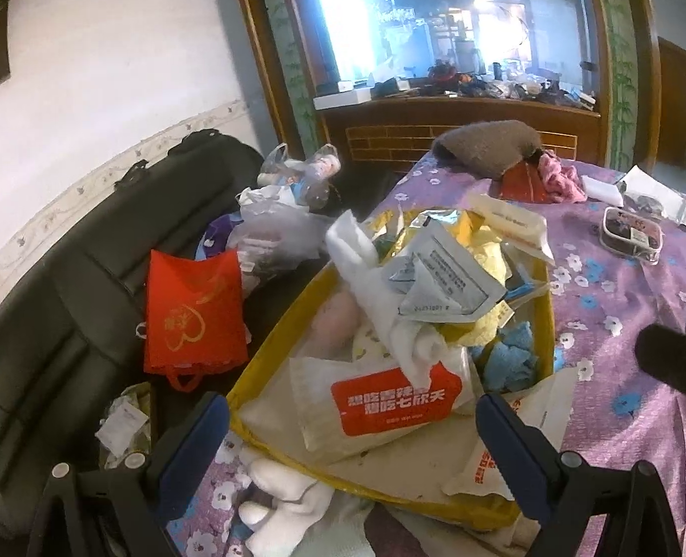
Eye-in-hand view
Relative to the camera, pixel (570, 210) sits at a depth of 0.37 metres.
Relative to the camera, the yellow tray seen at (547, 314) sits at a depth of 0.19 metres.
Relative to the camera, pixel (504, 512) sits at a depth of 0.10 metres.
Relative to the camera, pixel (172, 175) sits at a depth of 0.97 metres.
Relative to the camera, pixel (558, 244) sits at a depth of 0.32 metres.
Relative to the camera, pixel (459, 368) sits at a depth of 0.17 metres.
